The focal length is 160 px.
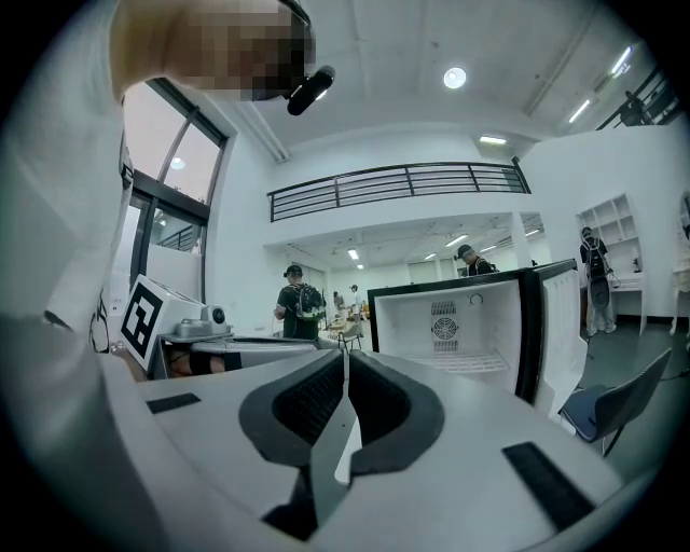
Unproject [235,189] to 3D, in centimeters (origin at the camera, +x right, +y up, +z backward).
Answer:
(-199.5, 150.6, -241.9)

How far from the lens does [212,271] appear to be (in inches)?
81.52

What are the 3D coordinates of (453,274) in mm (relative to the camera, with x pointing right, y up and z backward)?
(3402, -45, -4688)

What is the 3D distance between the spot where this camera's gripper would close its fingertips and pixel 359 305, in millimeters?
4610

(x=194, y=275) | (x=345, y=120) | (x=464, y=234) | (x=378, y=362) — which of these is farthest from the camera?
(x=464, y=234)

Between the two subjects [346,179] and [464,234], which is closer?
[346,179]

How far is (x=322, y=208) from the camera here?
3214 mm

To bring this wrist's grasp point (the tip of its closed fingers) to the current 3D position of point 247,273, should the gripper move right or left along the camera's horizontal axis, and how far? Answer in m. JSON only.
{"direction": "left", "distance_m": 1.814}

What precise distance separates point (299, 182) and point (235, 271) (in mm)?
2314

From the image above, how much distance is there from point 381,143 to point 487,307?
12.953ft

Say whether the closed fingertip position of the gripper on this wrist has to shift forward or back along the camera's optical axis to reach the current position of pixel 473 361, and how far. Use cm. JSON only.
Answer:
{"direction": "forward", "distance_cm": 28.3}

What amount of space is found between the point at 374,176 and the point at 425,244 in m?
2.371

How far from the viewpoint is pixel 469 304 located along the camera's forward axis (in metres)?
0.497

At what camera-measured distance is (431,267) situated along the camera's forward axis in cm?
484.3

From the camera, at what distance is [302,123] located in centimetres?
264.9

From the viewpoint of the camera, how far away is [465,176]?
2.672 meters

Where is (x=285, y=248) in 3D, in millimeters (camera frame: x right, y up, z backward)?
(-1545, 615, -3938)

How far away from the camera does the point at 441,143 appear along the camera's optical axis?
9.155 ft

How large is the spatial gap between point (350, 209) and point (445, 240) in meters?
2.898

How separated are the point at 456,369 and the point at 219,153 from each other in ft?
13.963

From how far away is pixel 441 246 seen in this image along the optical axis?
4498 millimetres

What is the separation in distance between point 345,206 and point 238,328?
2.913 meters

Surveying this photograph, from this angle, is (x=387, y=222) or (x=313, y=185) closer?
(x=387, y=222)

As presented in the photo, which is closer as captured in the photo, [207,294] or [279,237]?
[207,294]

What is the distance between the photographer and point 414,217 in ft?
8.992

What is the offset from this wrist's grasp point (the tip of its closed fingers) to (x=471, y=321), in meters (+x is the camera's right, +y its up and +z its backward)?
(0.453, -0.122, -0.382)

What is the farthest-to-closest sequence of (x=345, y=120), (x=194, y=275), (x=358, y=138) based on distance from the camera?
(x=358, y=138) → (x=345, y=120) → (x=194, y=275)
